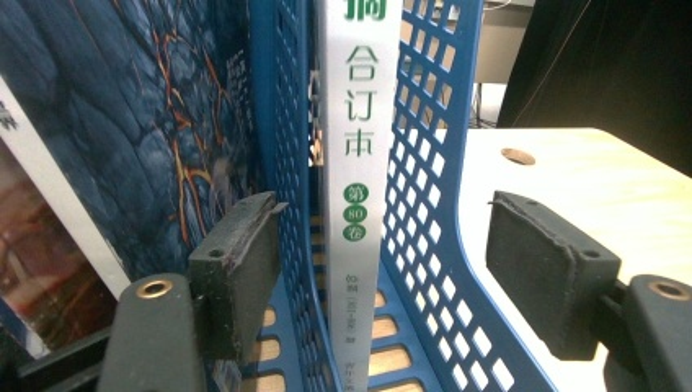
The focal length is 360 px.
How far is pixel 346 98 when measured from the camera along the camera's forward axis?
0.082 meters

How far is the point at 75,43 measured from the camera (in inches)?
3.24

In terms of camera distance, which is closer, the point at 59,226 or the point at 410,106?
the point at 59,226

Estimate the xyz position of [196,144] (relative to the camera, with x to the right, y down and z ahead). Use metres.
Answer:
(-0.065, -0.022, 0.152)

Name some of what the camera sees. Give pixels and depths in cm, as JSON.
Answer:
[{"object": "rack walls", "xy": [428, 204], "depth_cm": 21.9}]

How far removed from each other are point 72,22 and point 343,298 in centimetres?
10.7

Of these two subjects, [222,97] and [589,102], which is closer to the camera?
[222,97]

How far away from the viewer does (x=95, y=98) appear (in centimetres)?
8.7

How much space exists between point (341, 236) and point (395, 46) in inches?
2.16

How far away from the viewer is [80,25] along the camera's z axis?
85 millimetres

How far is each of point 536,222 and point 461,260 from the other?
112mm

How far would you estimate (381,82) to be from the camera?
0.081 m

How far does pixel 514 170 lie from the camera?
18.40 inches

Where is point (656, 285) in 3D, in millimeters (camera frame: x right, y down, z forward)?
(55, 16, 62)

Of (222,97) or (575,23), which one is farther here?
(575,23)

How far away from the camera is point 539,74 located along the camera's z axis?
4.593 feet

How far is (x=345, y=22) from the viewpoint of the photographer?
0.073m

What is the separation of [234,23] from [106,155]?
0.151 meters
